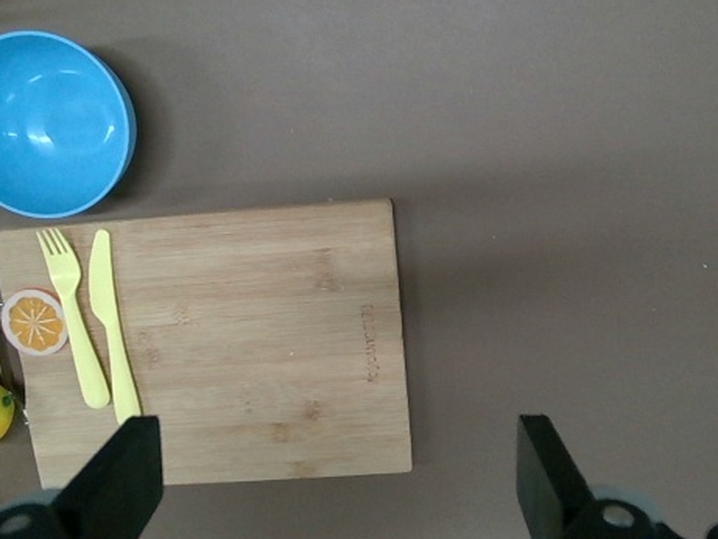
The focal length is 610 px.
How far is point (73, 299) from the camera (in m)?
0.489
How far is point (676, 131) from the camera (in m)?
0.473
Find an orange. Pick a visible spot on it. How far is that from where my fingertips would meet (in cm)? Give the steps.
Where the fingertips would meet: at (340, 428), depth ≈ 16.4 cm
Orange: at (33, 321), depth ≈ 49.7 cm
Forward = object depth − fingertip depth = 49.7 − 16.4 = 33.3 cm
Right of the fingertips ≈ -27.6 cm
Down from the fingertips ≈ 3.9 cm
Straight-line distance = √(forward² + right² + down²) = √(33.3² + (-27.6)² + 3.9²) = 43.4 cm
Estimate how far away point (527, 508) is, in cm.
13.9
